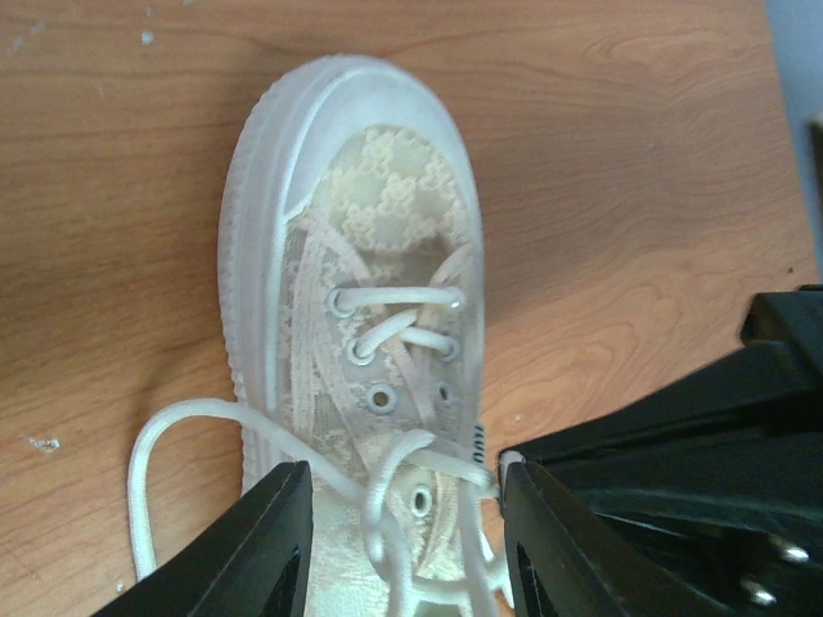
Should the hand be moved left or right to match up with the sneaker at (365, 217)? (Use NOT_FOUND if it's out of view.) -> Left
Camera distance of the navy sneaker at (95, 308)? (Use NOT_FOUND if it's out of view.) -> NOT_FOUND
